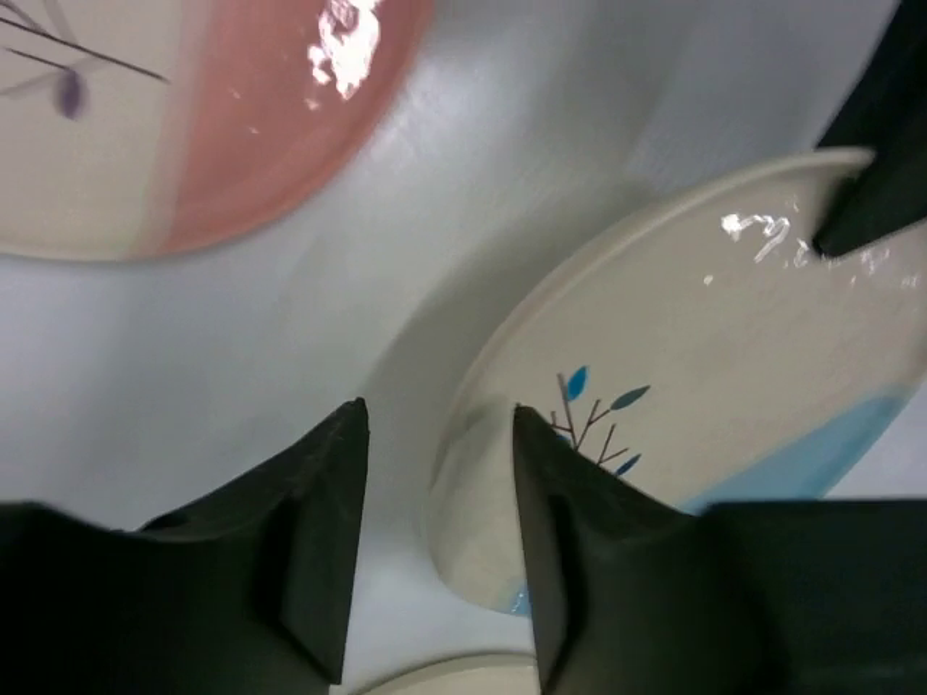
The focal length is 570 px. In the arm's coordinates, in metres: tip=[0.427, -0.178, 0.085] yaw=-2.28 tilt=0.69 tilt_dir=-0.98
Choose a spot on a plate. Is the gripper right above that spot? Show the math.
Plate: at (716, 362)
Going straight down, the gripper lands at: (411, 360)
Gap right in the picture ≈ 0.097 m
Gap up in the picture ≈ 0.004 m
Picture right, in the arm's axes = (cos(yaw), sin(yaw)) = (cos(-2.28), sin(-2.28)) = (-0.651, -0.759)
Picture up, in the arm's axes = (-sin(yaw), cos(yaw)) = (0.759, -0.651)
Move = gap right × picture right + gap up × picture up = 0.097 × (-0.651, -0.759) + 0.004 × (0.759, -0.651) = (-0.060, -0.076) m
New position = tip + move = (0.427, -0.178) + (-0.060, -0.076) = (0.367, -0.254) m
Distance to move = √((-0.060)² + (-0.076)²) = 0.097 m
Lined up (within 0.02 m)? 0.097 ≥ 0.02, so no
